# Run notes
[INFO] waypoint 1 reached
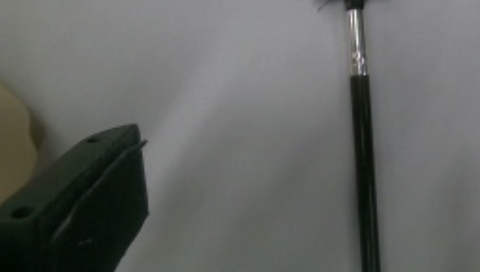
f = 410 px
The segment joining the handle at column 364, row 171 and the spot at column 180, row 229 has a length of 0.062 metres.
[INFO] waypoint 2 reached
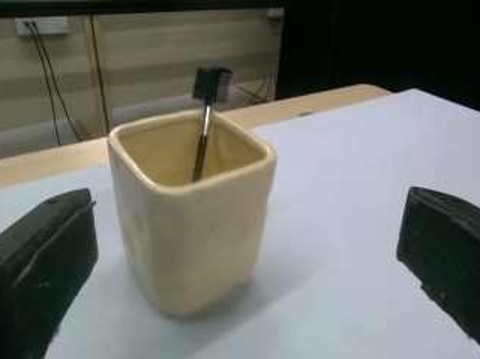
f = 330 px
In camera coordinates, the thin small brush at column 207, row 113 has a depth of 0.224 metres.
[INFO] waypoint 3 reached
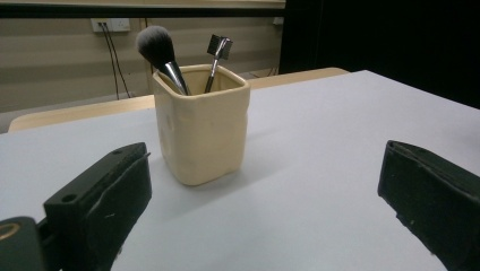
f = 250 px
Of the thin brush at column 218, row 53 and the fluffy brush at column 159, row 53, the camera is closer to the fluffy brush.
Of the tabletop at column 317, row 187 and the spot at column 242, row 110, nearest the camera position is the spot at column 242, row 110.
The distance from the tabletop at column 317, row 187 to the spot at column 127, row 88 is 1.401 metres.
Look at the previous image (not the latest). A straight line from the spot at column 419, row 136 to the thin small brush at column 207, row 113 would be 0.377 metres long.
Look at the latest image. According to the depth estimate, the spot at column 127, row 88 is 1.424 metres from the camera.
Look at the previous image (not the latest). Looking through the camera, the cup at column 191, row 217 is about 0.162 metres away.
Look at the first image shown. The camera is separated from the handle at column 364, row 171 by 0.127 metres.
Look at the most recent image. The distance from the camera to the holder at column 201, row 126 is 0.225 metres.
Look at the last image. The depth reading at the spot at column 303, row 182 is 0.292 metres.
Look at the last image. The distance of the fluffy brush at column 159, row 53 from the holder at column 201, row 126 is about 0.083 metres.
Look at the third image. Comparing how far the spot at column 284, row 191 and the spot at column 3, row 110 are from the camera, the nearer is the spot at column 284, row 191.
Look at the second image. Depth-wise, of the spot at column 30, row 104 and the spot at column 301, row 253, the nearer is the spot at column 301, row 253.
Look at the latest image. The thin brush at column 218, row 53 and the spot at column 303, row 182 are 0.180 metres apart.
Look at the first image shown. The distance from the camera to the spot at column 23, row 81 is 0.138 metres.
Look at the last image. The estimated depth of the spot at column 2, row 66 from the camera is 1.080 metres.
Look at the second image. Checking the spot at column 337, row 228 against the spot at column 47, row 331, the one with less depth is the spot at column 47, row 331.
